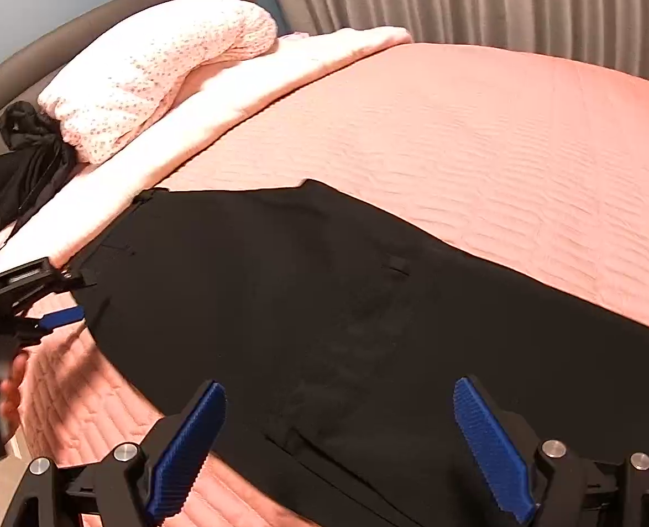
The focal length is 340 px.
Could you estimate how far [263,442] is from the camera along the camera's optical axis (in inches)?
6.90

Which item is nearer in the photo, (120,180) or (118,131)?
(120,180)

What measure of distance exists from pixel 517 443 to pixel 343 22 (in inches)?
73.14

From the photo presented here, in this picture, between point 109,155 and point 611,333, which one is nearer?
point 611,333

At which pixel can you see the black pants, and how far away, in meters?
(340, 315), 0.226 meters

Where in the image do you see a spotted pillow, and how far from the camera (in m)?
(157, 61), 0.649 m

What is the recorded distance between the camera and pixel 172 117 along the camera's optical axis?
0.679 m

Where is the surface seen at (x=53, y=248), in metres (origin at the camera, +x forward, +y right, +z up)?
(0.403, -0.416, 0.032)

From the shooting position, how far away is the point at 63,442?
0.680 feet

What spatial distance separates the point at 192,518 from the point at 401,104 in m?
0.581

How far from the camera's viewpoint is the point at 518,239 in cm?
25.6

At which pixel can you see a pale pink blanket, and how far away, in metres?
(241, 94), 0.647 metres

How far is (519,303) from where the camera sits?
0.639ft

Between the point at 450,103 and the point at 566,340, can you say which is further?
the point at 450,103

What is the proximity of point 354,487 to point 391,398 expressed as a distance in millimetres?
54

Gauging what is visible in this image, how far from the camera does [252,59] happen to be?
0.901m

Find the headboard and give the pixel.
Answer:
[8,72]

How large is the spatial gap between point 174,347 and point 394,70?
0.716 m

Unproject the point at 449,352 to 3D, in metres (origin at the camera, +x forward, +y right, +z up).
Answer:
(0.187, 0.074, -0.052)

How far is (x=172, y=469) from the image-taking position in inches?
2.61

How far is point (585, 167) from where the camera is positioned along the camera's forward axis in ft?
1.007

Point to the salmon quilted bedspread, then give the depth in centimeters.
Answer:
[533,149], 34.9 centimeters
